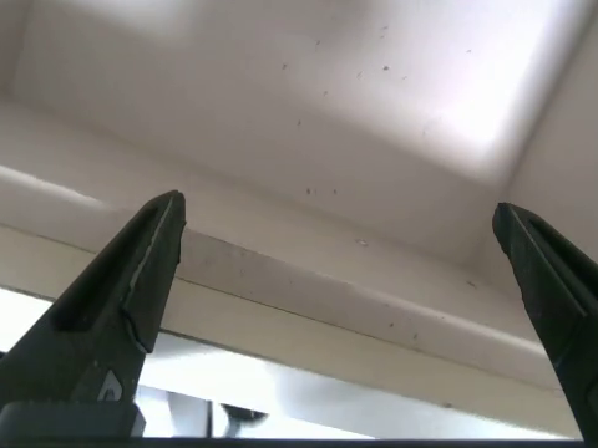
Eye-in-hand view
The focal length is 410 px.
What distance is the spot at (348, 37) from the camera at? I need it in mm. Answer in a sentence. Along the camera's viewing axis, the spot at (348, 37) is 248 millimetres out.
How far is the spot at (577, 169) from where the picture was taken? I need it in mm. Answer in a sentence. Seen from the camera, the spot at (577, 169) lies at a depth of 232 millimetres.
Give me the range from the camera to the spot at (541, 98). I need it in mm. Answer in a sentence. The z-distance from the camera to the spot at (541, 98) is 268 millimetres.
Is the spot at (547, 95) nearer than 400 millimetres to the camera or not? Yep
how far away is the spot at (222, 113) from the camera in this shot
I need it in mm. Answer in a sentence. Looking through the camera, the spot at (222, 113) is about 256 millimetres away.
At what distance from the camera does the spot at (302, 90) appear? I need it in mm. Answer in a sentence. From the viewpoint of this photo, the spot at (302, 90) is 256 millimetres away.
Camera-to-spot at (390, 229) range? I need it in mm. Answer in a sentence. From the viewpoint of this photo, the spot at (390, 229) is 291 millimetres away.
